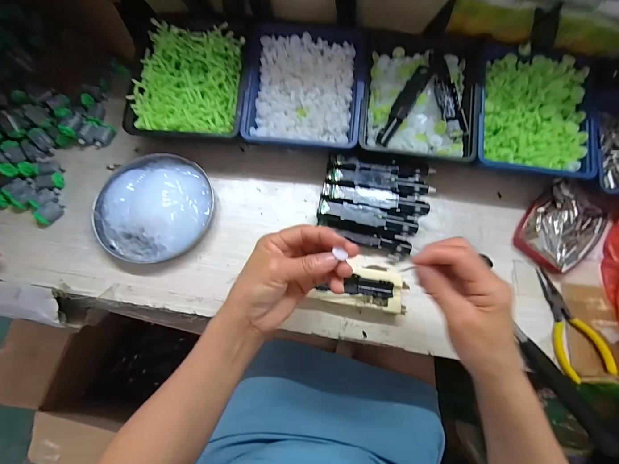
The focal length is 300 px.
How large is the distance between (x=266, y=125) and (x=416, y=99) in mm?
195

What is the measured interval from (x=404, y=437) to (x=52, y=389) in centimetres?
76.5

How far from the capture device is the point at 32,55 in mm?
444

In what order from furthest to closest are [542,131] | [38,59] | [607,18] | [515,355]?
[38,59]
[542,131]
[607,18]
[515,355]

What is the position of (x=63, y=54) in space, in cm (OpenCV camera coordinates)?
(-37.6, -27.1, 45.5)

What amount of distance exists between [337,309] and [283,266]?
0.142 metres

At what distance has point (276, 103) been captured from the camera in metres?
0.394

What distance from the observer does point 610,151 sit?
1.279 feet

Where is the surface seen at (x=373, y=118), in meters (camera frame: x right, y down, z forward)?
(0.085, -0.150, 0.392)

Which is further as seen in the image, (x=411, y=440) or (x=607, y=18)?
(x=411, y=440)

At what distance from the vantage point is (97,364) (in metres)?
0.774

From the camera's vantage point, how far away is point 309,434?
414mm

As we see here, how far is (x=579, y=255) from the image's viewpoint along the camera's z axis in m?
0.376

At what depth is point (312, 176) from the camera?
15.90 inches

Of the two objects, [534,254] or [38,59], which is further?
[38,59]

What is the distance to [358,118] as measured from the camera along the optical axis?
14.48 inches

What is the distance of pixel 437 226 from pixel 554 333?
179 millimetres

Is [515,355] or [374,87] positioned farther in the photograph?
[374,87]

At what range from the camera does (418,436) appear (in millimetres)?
406

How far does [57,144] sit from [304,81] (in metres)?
0.345

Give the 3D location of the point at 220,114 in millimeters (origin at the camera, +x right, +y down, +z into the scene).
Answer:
(-116, -152, 385)

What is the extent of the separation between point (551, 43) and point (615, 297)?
0.322m

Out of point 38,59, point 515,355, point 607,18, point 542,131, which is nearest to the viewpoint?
point 515,355
